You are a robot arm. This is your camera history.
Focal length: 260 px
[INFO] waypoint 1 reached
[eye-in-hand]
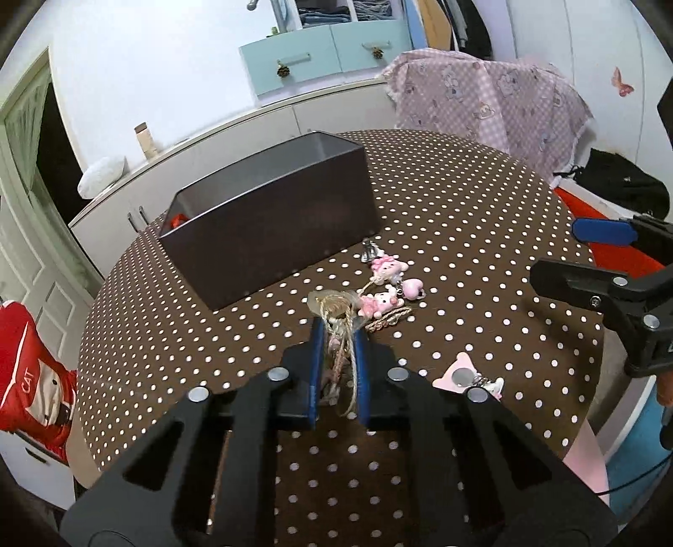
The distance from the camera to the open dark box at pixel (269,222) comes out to 5.9 in.
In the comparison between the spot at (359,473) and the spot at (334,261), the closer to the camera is the spot at (359,473).
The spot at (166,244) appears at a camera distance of 5.0 in.
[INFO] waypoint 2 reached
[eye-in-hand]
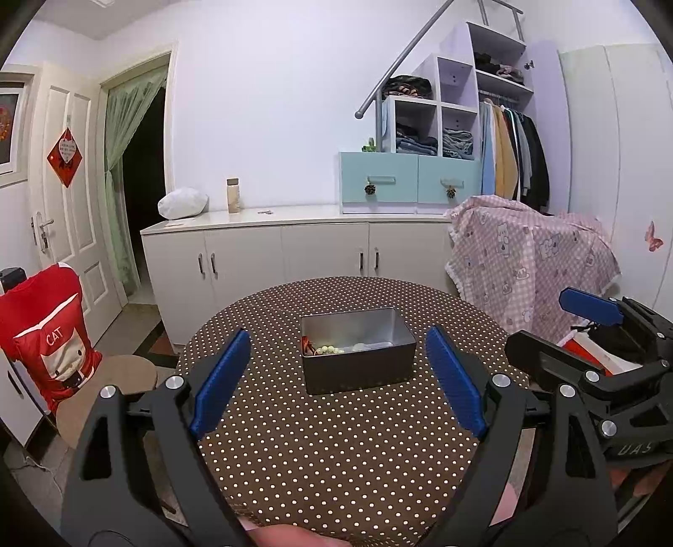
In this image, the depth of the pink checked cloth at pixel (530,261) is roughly 27.5 in.
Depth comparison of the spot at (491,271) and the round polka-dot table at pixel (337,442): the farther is the spot at (491,271).
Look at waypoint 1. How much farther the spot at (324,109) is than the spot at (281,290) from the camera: 27.4 in.
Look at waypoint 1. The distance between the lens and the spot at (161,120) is 38.6 in.
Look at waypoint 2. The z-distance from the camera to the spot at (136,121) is 53.0 in.
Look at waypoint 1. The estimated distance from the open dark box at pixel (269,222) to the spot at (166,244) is 2.5 in.
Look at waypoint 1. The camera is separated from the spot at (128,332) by 6.6 in.
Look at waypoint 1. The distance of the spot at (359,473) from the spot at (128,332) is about 8.5 in.
